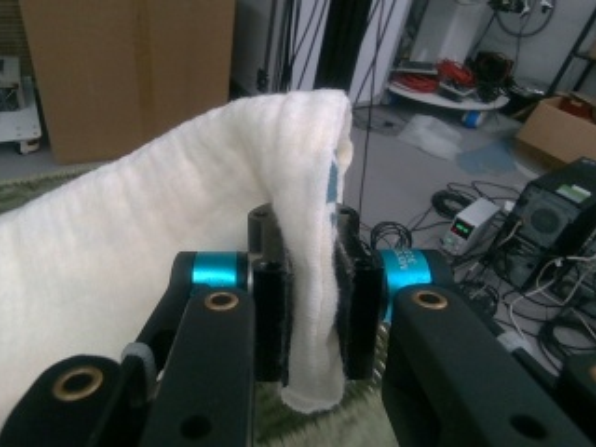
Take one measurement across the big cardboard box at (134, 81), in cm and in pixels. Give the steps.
Real size ≈ 72.5 cm
Edges: (38, 81), (228, 81)
Size in the image = 228 − 38 = 190 px
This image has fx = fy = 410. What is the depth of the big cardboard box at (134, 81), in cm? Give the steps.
Distance = focal length × real size / size in the image = 410 × 72.5 / 190 = 156.4 cm
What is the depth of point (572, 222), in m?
1.201
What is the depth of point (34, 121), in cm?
165.6
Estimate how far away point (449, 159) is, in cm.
213.7
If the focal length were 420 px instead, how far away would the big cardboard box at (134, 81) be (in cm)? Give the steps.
Distance = focal length × real size / size in the image = 420 × 72.5 / 190 = 160.3 cm
